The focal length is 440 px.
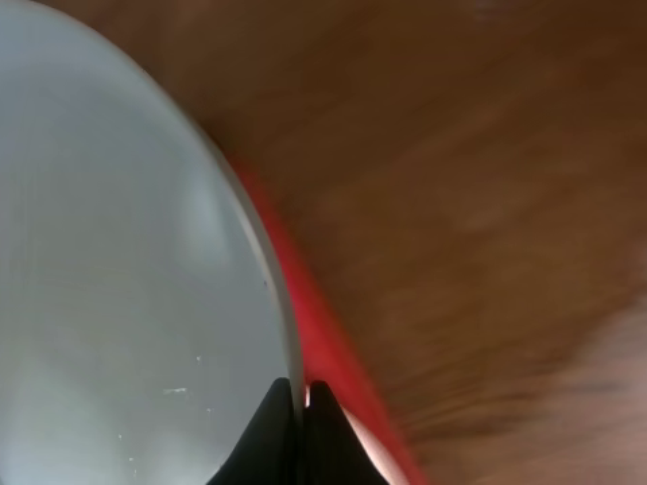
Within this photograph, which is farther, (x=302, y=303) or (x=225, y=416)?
(x=302, y=303)

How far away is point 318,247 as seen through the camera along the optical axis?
23.5cm

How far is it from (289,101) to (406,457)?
197 mm

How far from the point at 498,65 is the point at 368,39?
64 mm

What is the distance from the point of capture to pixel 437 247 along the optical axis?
22.0 cm

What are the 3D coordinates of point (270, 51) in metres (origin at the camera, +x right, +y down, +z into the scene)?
(-0.029, -0.105, 0.238)

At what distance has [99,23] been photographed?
266 mm

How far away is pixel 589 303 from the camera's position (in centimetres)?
20.3

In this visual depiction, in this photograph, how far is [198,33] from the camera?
0.25m

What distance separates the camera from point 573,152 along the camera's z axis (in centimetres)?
20.3

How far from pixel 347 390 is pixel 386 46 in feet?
0.58

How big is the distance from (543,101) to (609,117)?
2.8 centimetres

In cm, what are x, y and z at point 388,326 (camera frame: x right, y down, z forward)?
(3.3, 4.3, 22.7)

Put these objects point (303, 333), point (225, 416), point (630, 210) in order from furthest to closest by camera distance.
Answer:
point (303, 333) > point (630, 210) > point (225, 416)

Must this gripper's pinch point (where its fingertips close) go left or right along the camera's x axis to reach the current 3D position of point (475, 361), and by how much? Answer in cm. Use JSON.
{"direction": "right", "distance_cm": 7.9}

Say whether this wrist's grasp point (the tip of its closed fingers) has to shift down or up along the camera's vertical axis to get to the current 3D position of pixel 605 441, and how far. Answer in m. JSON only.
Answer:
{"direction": "down", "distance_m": 0.056}

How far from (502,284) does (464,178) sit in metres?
0.05

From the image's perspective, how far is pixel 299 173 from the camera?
0.24m

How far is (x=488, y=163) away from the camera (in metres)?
0.21

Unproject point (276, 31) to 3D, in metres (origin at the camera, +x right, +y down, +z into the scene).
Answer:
(-0.026, -0.115, 0.236)

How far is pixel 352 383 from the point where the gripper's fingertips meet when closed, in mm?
145

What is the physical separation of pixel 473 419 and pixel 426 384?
0.089 ft

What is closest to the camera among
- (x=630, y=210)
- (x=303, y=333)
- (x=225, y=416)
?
(x=225, y=416)

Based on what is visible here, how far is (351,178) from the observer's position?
0.752ft

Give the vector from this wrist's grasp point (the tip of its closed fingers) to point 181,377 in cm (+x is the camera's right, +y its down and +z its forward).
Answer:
(-3.3, 0.2, 2.1)

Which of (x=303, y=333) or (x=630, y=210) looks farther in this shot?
(x=303, y=333)

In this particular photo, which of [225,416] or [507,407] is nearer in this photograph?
[225,416]
